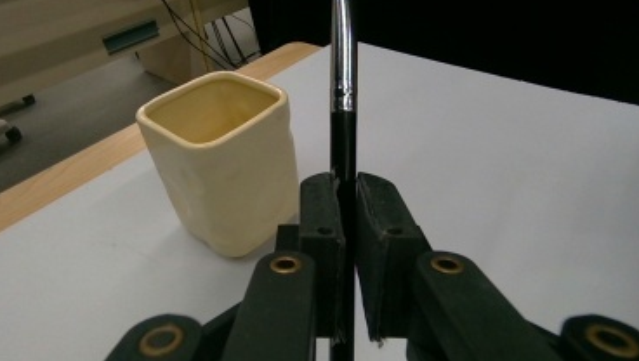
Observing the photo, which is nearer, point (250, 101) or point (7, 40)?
point (250, 101)

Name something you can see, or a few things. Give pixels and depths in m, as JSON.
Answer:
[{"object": "cup", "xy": [221, 162], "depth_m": 0.219}, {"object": "brush", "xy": [342, 61], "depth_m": 0.089}]

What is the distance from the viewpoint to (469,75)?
486 mm

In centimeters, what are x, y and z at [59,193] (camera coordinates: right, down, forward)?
(-27.0, 1.3, 38.0)

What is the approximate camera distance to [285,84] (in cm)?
49.5

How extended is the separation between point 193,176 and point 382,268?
17.8cm

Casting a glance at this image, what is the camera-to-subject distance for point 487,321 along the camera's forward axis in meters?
0.056

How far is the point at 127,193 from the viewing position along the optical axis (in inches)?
13.72

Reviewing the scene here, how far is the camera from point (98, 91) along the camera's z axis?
1.816m

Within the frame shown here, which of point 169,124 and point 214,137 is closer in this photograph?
point 169,124

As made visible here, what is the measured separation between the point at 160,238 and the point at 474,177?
277 millimetres

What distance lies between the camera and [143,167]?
0.377m

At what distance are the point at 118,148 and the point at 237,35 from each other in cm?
179.3

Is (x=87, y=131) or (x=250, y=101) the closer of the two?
(x=250, y=101)

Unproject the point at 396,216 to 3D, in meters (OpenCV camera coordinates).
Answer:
(0.016, 0.007, 0.079)

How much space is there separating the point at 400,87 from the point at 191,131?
0.932 feet

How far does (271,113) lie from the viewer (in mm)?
234

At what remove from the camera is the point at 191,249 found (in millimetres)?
295
